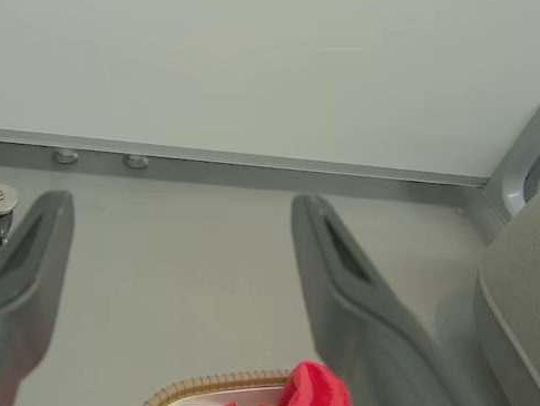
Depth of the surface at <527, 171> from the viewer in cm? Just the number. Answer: 90.1
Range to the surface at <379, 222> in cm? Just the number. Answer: 88.0
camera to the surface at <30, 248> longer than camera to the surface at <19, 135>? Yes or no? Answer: No.
